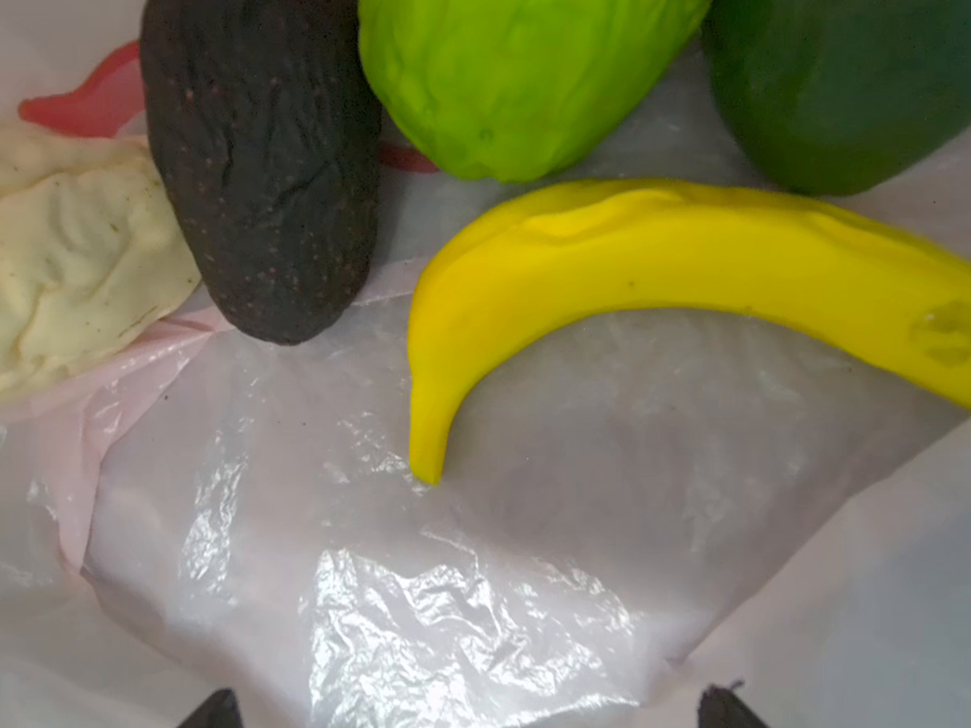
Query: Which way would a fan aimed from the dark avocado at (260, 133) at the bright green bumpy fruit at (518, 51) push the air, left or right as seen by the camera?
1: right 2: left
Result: 1
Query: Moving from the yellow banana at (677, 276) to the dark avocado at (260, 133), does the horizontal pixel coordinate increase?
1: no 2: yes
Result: 1
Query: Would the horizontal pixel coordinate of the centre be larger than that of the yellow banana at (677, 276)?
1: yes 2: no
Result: 2
